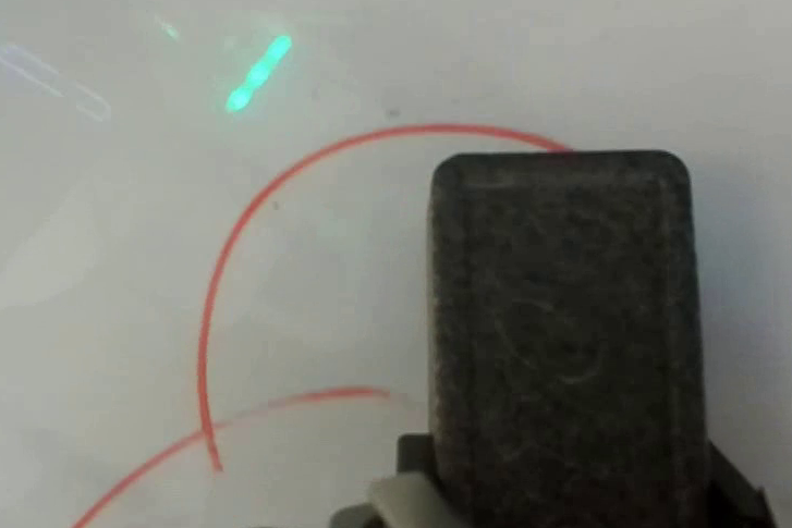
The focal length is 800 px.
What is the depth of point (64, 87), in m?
0.238
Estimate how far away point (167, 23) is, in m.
0.235
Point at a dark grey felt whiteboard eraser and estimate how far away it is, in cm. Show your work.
Pixel: (569, 436)
Edges: (430, 414), (702, 398)
Size in the image = √((702 − 430)² + (414 − 398)²) = 272 px
Actual size ≈ 4.8 cm
Depth = focal length × actual size ÷ size in the image = 800 × 4.8 ÷ 272 = 14.1 cm
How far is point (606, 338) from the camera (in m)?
0.140
